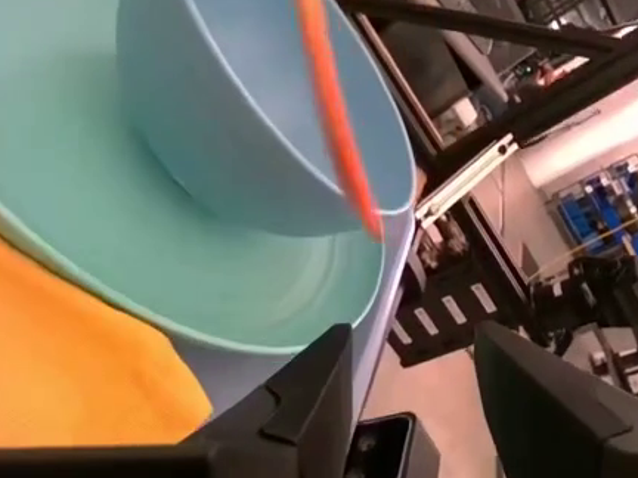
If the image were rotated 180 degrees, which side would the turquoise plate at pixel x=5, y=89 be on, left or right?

right

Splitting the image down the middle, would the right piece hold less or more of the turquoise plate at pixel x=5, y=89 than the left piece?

less

